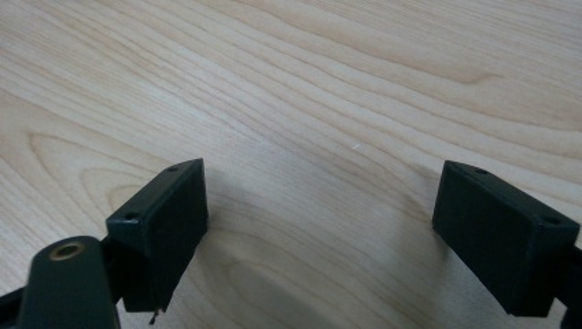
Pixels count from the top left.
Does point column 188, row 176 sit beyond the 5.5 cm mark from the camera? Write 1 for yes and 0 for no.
1

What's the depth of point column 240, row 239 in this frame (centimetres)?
I'd estimate 10.0 cm.

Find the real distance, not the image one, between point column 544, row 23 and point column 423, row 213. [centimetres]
That's roughly 13.0 cm.

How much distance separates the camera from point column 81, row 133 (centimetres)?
The camera is 12.0 cm from point column 81, row 133.

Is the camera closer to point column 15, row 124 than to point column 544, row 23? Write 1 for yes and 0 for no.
1

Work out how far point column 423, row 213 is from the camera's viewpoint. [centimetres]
That's 10.4 cm.

